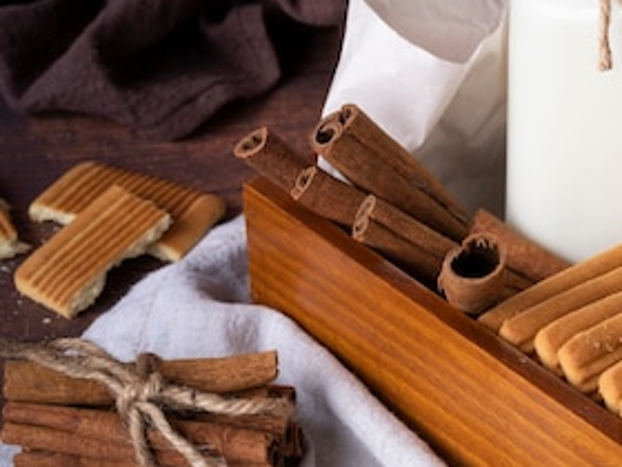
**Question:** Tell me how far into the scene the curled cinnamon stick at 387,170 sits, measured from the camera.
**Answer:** I'd say 731 mm.

